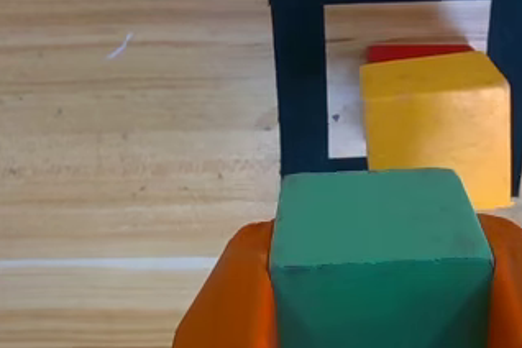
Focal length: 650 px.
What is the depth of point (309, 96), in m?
0.257
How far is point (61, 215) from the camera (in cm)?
28.1
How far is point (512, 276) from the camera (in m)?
0.113
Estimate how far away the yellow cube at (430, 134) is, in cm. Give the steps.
Physical span ≈ 4.0 cm
Opposite edges: (366, 140), (510, 127)
Span in pixels = sqrt((510 - 366)^2 + (140 - 127)^2) = 145 px
Distance = focal length * physical span / span in pixels = 650 * 4.0 / 145 = 17.9 cm
